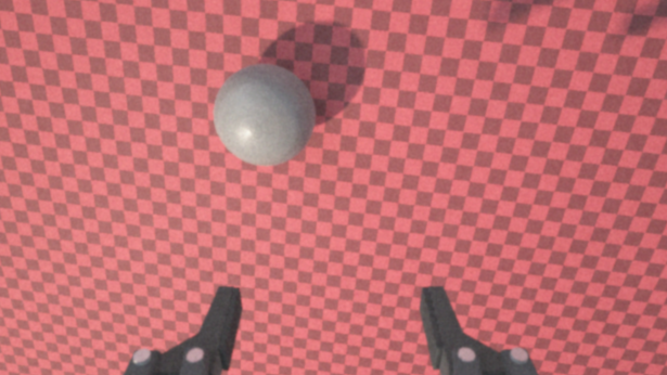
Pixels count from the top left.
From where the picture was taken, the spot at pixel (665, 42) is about 245 millimetres away.
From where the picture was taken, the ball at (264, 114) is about 226 millimetres away.
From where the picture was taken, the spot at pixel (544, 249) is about 303 millimetres away.
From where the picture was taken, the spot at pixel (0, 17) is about 274 millimetres away.
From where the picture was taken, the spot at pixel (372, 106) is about 274 millimetres away.
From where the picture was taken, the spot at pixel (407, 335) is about 345 millimetres away.
